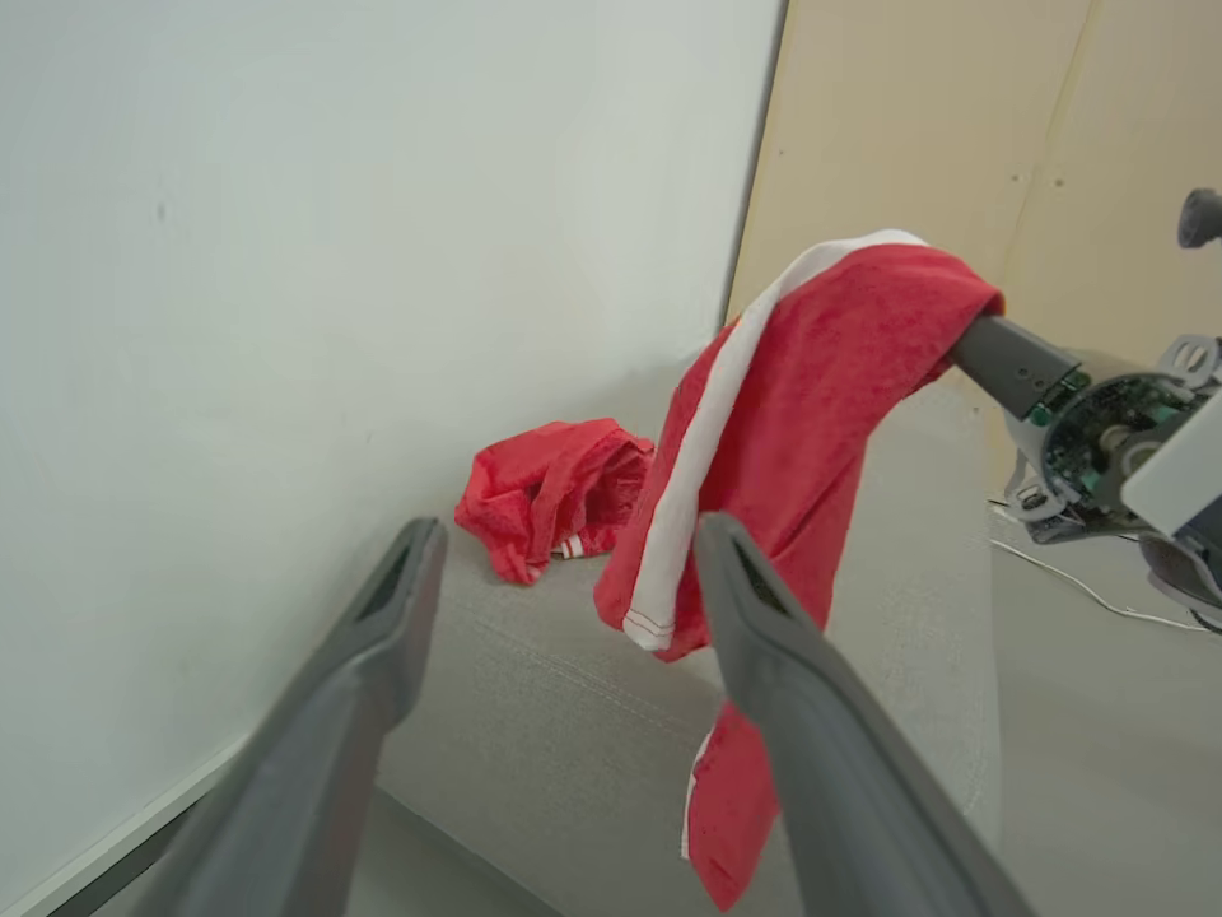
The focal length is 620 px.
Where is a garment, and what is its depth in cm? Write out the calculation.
Location: (553, 488)
Edges: (531, 430), (585, 555)
Apparent size = sqrt((585 - 531)^2 + (555 - 430)^2) = 136 px
True size: about 12.1 cm
Distance = focal length * true size / apparent size = 620 * 12.1 / 136 = 55.2 cm
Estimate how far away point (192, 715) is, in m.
0.619
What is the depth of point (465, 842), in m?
0.567
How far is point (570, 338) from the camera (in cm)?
103.0
